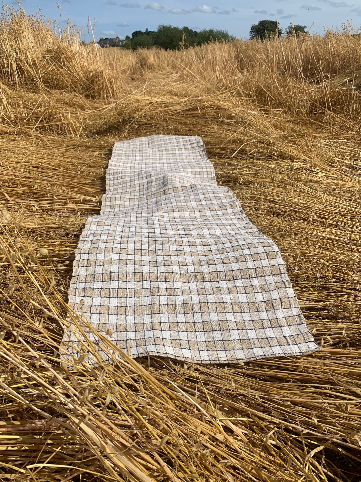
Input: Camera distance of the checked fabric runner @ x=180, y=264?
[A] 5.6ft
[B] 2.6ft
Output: A
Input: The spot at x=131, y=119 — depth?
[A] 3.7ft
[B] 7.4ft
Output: B
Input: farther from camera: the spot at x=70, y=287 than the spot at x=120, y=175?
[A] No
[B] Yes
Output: A
